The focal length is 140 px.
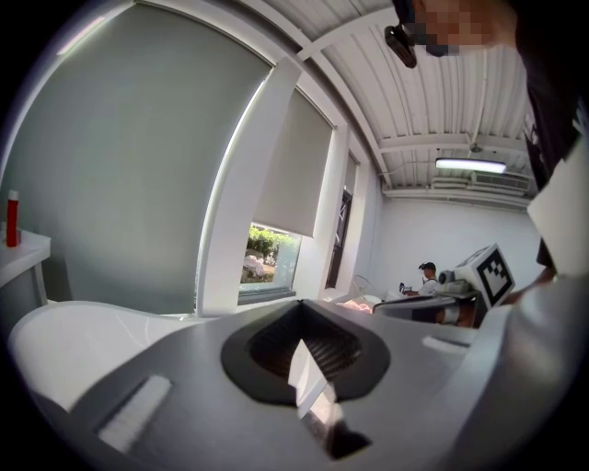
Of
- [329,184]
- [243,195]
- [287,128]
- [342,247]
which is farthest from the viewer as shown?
[342,247]

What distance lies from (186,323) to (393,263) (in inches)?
127.54

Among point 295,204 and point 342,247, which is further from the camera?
point 342,247

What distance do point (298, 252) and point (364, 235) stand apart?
1.16 metres

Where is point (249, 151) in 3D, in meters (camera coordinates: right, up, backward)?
(-0.260, 0.461, -0.687)

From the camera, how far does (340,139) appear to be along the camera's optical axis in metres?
1.42

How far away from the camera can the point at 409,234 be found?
2404 mm

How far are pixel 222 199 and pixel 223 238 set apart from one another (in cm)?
19.7

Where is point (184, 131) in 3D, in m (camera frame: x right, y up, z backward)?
(-0.610, 0.561, -0.526)

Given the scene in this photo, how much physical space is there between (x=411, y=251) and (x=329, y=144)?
8.383ft

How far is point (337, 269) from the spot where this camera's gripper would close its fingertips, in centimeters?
204.2

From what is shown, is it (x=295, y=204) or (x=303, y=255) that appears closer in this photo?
(x=295, y=204)

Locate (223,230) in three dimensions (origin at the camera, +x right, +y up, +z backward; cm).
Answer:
(-36.4, 1.5, -64.2)

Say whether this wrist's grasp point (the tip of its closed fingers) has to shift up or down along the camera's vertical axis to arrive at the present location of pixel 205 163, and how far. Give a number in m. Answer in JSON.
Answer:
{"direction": "up", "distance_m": 0.453}

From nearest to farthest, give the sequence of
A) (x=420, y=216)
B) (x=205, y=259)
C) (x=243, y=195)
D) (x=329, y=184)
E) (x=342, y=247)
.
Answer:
(x=205, y=259) < (x=243, y=195) < (x=329, y=184) < (x=342, y=247) < (x=420, y=216)

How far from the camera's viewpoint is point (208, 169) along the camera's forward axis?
67.2cm

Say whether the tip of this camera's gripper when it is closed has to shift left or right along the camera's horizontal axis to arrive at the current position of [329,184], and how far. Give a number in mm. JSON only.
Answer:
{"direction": "right", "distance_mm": 348}

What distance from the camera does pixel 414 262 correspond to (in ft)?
7.37

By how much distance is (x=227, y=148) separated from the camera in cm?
72.8

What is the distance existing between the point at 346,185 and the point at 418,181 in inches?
81.69

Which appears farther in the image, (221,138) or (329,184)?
(329,184)

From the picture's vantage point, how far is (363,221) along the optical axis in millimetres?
1908

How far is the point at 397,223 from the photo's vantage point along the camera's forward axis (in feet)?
8.48

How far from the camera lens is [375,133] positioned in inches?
65.80

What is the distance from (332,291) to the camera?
1.84 m

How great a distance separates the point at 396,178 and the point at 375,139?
1434 millimetres

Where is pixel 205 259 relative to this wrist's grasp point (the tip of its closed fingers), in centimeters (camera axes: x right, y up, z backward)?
(-46.1, -7.9, -50.6)
